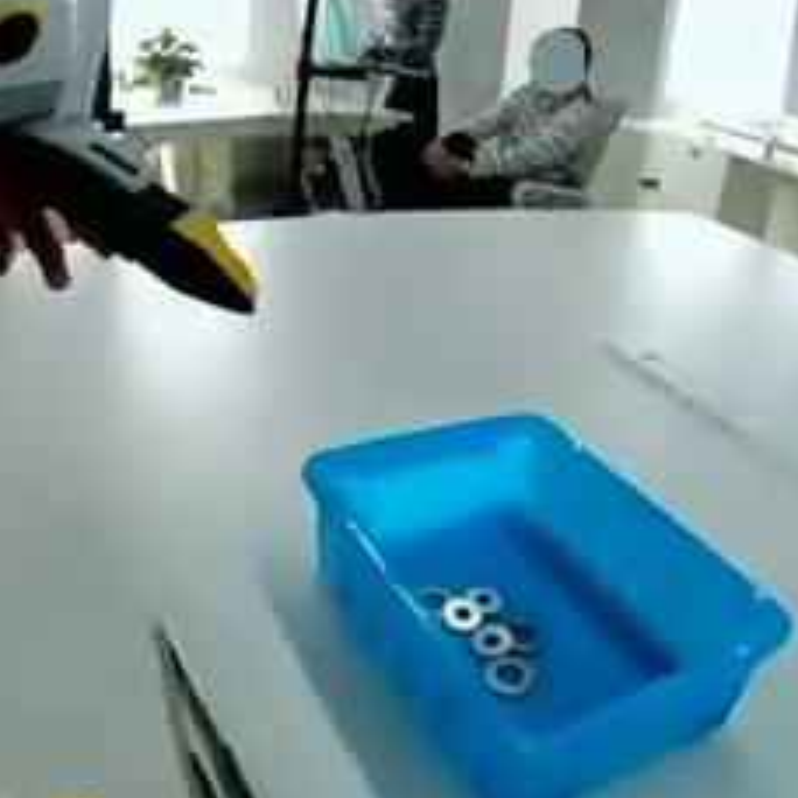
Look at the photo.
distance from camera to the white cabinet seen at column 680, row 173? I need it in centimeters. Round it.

312

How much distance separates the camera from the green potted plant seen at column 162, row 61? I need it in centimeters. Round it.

262

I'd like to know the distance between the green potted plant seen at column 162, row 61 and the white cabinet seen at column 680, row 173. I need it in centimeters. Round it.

238

